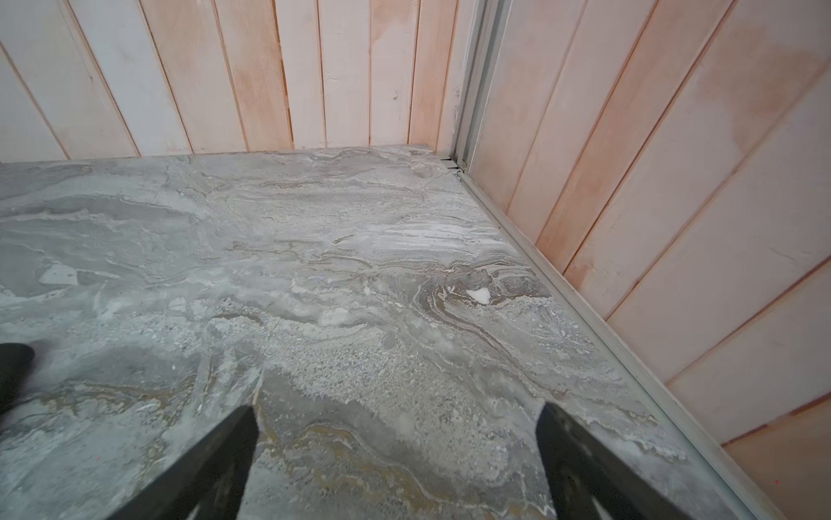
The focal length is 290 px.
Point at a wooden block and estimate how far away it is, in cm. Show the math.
Pixel: (183, 22)
Endpoints: (168, 81), (227, 66)
Size in pixels = sqrt((227 - 168)**2 + (81 - 66)**2) = 61 px
Actual size ~ 7.5 cm
Depth = focal length * actual size / size in pixels = 290 * 7.5 / 61 = 35.7 cm
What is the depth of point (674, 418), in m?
0.214
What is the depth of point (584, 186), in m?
0.301
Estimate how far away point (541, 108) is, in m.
0.346
